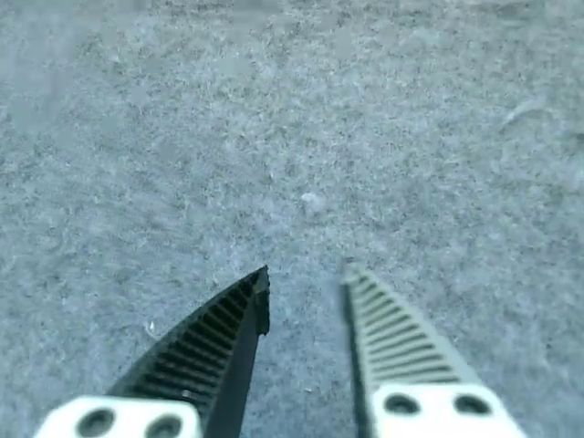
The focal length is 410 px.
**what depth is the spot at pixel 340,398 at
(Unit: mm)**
Around 146 mm.

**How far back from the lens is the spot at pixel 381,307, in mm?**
Somewhere near 105 mm.

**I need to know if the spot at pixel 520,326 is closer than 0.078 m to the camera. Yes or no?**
no

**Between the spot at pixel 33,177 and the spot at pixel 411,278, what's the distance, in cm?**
approx 17.7 cm

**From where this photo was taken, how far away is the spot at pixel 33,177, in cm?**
It's 19.6 cm away.

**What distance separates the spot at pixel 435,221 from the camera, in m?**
That's 0.153 m.

